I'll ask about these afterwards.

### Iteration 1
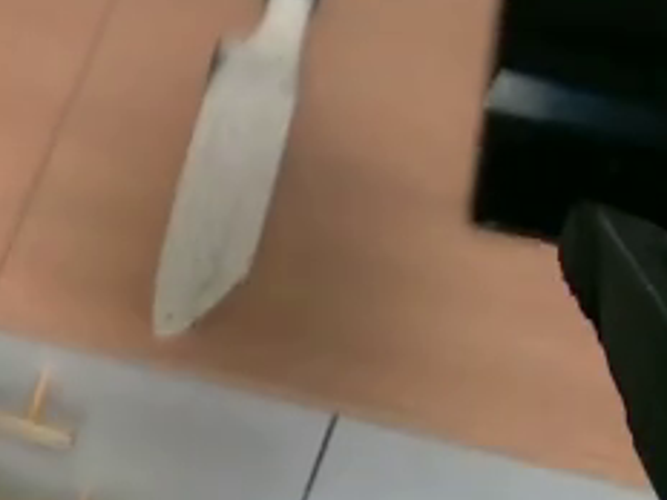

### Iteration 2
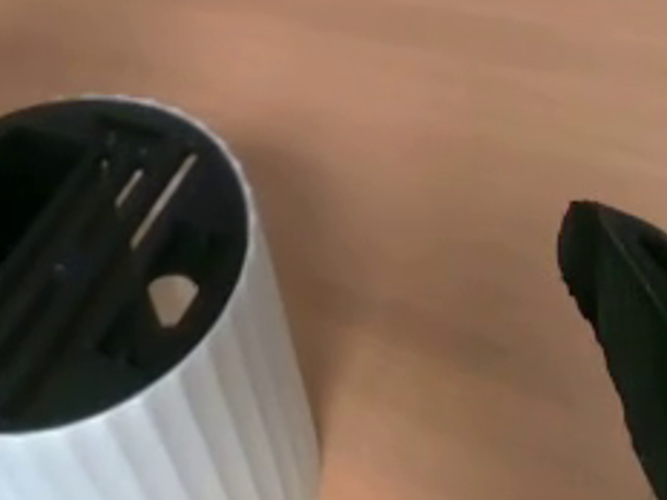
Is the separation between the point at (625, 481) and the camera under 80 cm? Yep.
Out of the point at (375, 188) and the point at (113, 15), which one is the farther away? point at (113, 15)
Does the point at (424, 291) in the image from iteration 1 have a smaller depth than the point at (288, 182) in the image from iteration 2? Yep.
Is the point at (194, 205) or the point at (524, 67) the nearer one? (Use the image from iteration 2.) point at (194, 205)
